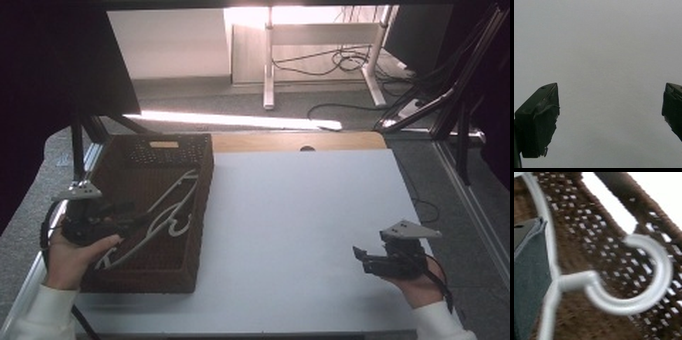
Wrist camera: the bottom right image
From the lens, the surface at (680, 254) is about 0.197 meters away.
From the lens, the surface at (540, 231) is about 0.107 meters away.
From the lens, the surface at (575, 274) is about 0.282 meters away.
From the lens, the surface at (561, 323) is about 0.257 meters away.
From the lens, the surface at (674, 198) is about 0.399 meters away.
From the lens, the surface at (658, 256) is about 0.211 meters away.
